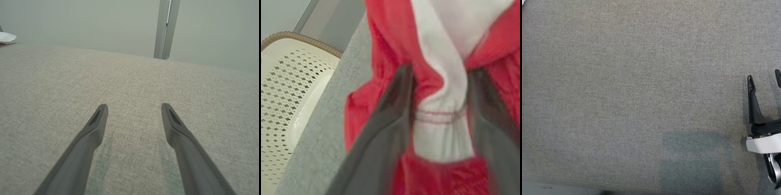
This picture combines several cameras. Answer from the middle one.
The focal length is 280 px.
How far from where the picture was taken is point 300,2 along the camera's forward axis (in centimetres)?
50.9

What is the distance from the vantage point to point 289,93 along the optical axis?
1.768 ft

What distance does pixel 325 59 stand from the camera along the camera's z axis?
517mm

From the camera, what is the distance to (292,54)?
0.505 m

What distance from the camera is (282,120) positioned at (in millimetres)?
551

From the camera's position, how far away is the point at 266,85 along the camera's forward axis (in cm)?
51.3

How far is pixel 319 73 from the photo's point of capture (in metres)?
0.541
